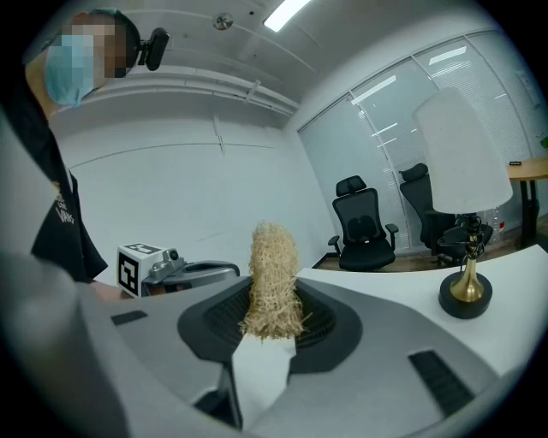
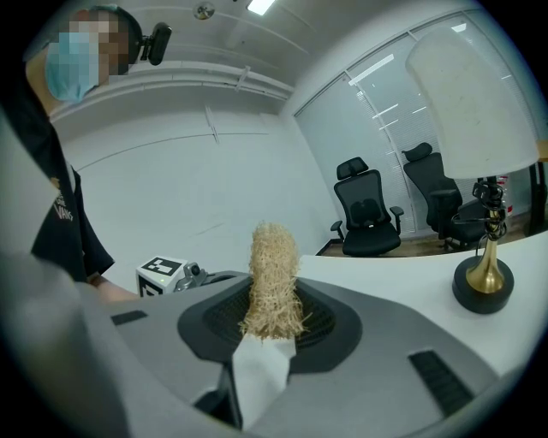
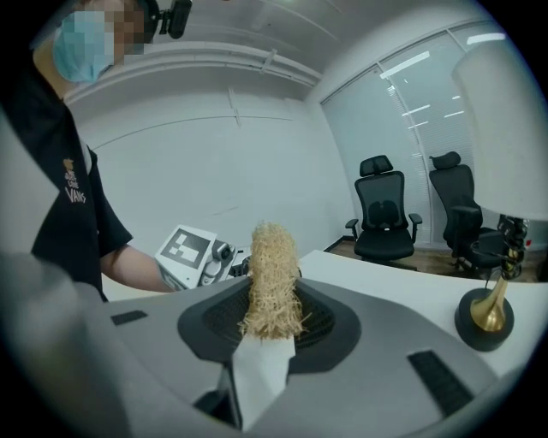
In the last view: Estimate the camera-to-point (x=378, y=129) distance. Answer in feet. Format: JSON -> {"result_ft": 3.9}
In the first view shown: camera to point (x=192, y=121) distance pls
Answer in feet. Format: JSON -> {"result_ft": 4.3}
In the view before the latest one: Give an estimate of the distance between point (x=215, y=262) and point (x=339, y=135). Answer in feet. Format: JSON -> {"result_ft": 7.3}
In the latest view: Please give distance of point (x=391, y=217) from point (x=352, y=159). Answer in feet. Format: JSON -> {"result_ft": 3.4}
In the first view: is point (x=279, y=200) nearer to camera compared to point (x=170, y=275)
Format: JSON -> {"result": false}
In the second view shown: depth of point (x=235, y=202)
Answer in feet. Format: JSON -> {"result_ft": 4.6}
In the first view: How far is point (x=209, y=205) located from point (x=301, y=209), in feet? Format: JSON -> {"result_ft": 4.5}
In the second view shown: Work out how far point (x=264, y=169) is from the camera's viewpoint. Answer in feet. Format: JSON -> {"result_ft": 5.6}
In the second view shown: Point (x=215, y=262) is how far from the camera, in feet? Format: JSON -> {"result_ft": 3.9}
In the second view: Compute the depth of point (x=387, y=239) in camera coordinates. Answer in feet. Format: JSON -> {"result_ft": 2.8}
